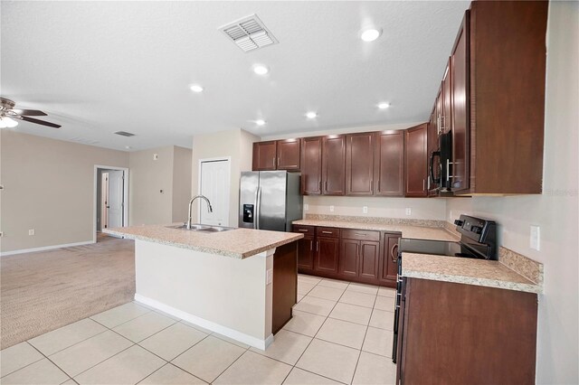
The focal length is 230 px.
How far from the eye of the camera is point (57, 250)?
524cm

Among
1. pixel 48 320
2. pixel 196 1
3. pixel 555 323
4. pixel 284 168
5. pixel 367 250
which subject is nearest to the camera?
pixel 555 323

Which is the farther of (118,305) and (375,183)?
(375,183)

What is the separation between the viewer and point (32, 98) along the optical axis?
3074mm

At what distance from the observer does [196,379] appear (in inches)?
65.9

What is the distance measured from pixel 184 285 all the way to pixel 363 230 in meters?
2.49

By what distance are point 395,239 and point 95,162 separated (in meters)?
7.38

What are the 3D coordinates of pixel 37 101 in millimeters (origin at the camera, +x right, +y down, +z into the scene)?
(-3438, -1241, 3178)

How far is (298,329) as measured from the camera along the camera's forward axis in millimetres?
2334

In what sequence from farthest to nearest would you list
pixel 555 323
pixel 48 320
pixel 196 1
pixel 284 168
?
pixel 284 168 > pixel 48 320 > pixel 196 1 > pixel 555 323

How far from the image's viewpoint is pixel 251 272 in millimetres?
2051

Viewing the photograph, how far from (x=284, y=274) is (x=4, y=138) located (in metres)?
6.47

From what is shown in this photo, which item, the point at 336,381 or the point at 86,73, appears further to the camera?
the point at 86,73

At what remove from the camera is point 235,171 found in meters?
4.36

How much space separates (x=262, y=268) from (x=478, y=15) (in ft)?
7.01

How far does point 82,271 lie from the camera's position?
155 inches

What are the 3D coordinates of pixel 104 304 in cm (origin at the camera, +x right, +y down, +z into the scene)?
(-220, 133, 277)

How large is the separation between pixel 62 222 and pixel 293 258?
627 cm

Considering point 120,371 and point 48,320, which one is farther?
point 48,320

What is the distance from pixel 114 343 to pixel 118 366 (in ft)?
1.16

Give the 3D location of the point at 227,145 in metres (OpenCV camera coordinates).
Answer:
(-1.19, -0.91, 4.47)

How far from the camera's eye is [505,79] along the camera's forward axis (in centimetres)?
118

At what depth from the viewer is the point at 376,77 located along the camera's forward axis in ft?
7.89
